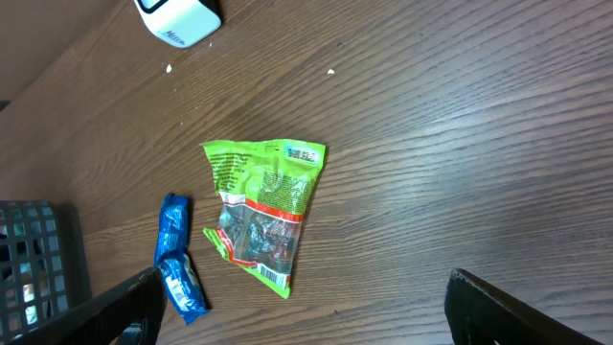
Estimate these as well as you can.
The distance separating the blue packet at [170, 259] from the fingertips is 40.9 cm.
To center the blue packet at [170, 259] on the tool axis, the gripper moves 19.3 cm left and 22.9 cm down.
